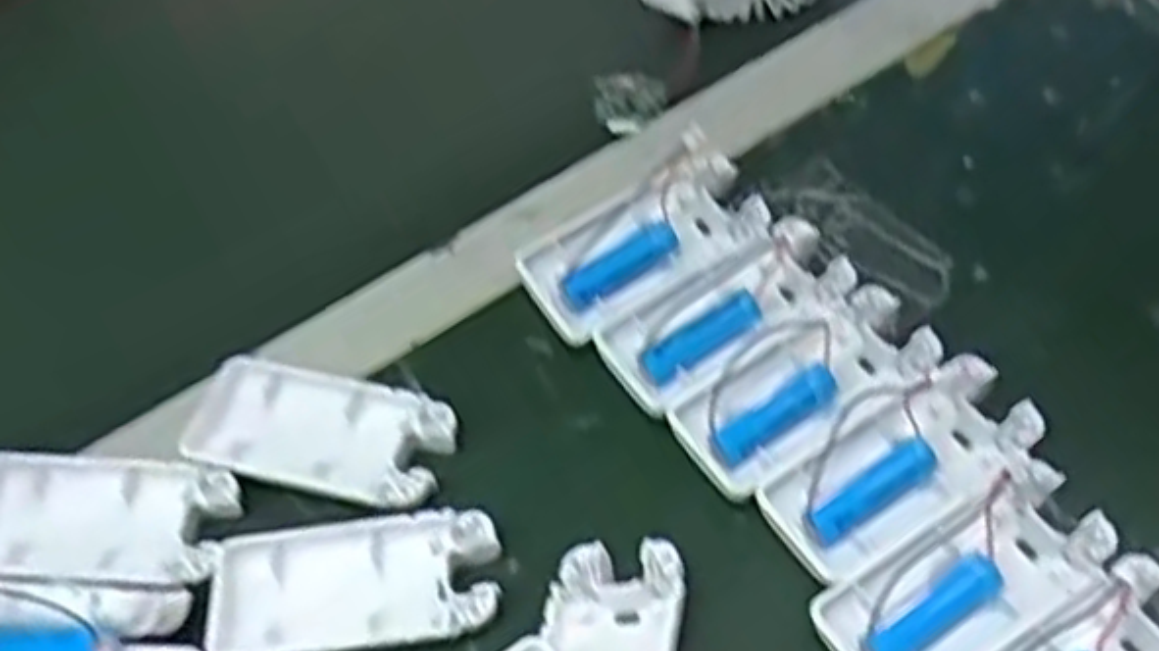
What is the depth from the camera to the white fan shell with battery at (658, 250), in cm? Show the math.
Opposite edges: (544, 316), (737, 173)
Physical span across the view ≈ 9.3 cm
Apparent span = sqrt((737 - 544)^2 + (316 - 173)^2) = 240 px
Focal length ≈ 1220 px
Depth = focal length * physical span / apparent span = 1220 * 9.3 / 240 = 47.3 cm
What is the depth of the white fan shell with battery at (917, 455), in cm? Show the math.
Opposite edges: (796, 558), (1030, 403)
Physical span across the view ≈ 9.4 cm
Apparent span = sqrt((1030 - 796)^2 + (558 - 403)^2) = 281 px
Depth = focal length * physical span / apparent span = 1220 * 9.4 / 281 = 40.8 cm
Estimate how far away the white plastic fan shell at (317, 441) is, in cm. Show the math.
Opposite edges: (201, 397), (454, 453)
Physical span across the view ≈ 9.5 cm
Apparent span = sqrt((454 - 201)^2 + (453 - 397)^2) = 259 px
Depth = focal length * physical span / apparent span = 1220 * 9.5 / 259 = 44.7 cm
